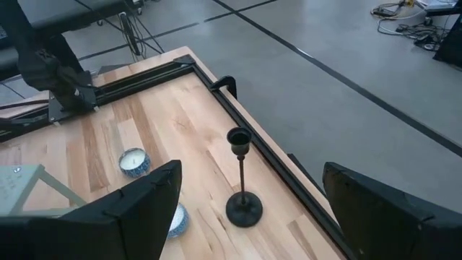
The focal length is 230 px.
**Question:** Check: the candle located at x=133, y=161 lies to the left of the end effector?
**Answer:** Yes.

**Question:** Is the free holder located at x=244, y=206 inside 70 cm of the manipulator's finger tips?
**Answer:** Yes.

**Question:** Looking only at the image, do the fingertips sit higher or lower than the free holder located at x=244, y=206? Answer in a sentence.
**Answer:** The fingertips are higher in the image.

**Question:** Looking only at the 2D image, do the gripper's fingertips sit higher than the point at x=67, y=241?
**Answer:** Yes.

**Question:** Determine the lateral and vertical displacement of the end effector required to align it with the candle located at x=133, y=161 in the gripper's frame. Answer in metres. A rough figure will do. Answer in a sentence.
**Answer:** To line the gripper up with the candle located at x=133, y=161 in its own frame, it should move 0.22 m left and 0.18 m down.

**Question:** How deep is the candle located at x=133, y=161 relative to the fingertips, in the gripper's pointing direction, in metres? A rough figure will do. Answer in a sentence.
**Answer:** The fingertips would draw level with the candle located at x=133, y=161 after a forward move of 0.34 m.

